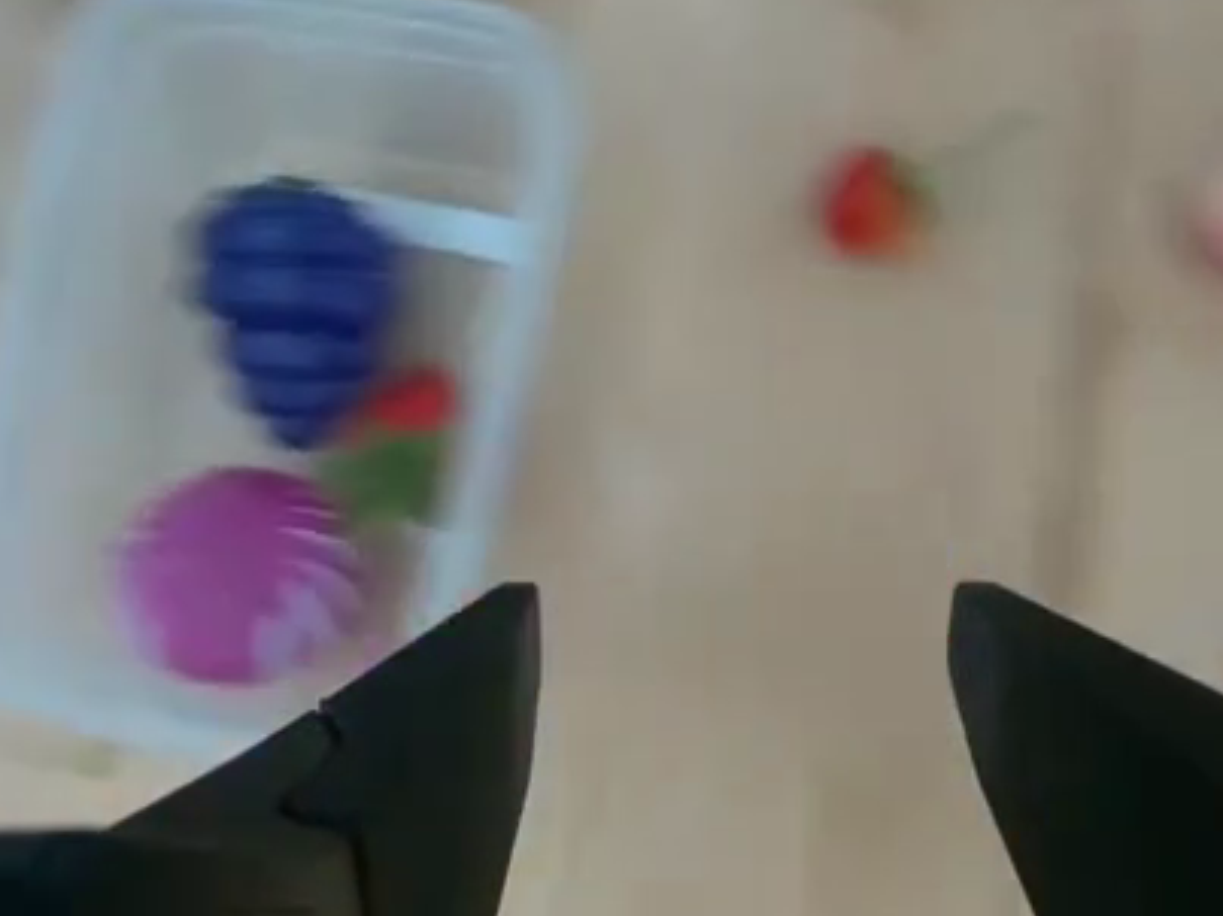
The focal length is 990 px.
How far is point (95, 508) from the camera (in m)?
0.258
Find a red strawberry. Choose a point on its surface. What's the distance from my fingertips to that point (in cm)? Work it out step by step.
Where the fingertips would meet: pixel (754, 635), depth: about 11.0 cm
Red strawberry: pixel (875, 210), depth: about 23.7 cm
Ahead = object depth - fingertip depth = 23.7 - 11.0 = 12.7 cm
Right of the fingertips: about 4.1 cm
Down from the fingertips: about -8.0 cm
Distance = sqrt(ahead^2 + right^2 + down^2) = sqrt(12.7^2 + 4.1^2 + (-8.0)^2) = 15.6 cm
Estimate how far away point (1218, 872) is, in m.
0.063
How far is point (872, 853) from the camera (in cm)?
23.8
